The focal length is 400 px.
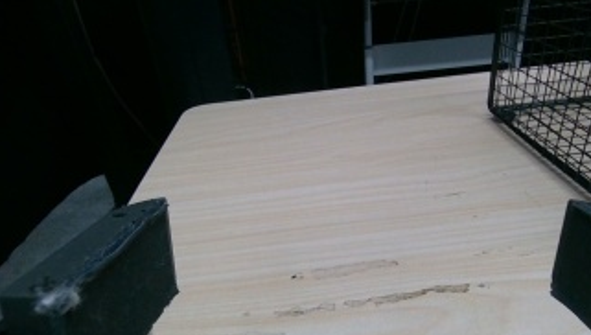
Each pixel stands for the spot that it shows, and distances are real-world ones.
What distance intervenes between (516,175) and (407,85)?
22.7cm

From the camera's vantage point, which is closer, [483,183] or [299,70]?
[483,183]

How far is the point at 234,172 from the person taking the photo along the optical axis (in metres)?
0.335

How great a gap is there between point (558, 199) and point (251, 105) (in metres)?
0.332

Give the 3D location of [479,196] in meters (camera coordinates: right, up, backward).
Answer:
(0.123, -0.019, -0.257)

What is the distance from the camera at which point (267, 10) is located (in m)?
1.458

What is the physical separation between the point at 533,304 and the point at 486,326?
0.087ft

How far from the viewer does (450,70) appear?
132.2 cm

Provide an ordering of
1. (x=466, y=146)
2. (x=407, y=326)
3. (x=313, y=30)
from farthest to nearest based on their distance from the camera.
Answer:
(x=313, y=30) > (x=466, y=146) > (x=407, y=326)

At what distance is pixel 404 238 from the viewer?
0.229 metres

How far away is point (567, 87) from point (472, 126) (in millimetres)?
151

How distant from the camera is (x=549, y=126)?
0.306m

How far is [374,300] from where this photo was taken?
7.51 inches

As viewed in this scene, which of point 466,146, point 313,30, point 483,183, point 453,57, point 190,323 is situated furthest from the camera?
point 313,30

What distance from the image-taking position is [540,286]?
18.2 cm

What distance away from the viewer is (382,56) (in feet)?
4.540

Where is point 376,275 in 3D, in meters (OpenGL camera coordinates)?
(0.043, -0.057, -0.206)

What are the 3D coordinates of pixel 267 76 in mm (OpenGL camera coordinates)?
(-102, 349, -1568)

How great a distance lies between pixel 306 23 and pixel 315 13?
0.152ft

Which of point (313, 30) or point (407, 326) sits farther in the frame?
point (313, 30)

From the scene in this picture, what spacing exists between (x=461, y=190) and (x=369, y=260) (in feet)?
0.307

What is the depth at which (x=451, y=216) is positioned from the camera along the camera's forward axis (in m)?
0.242

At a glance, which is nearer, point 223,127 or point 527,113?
point 527,113
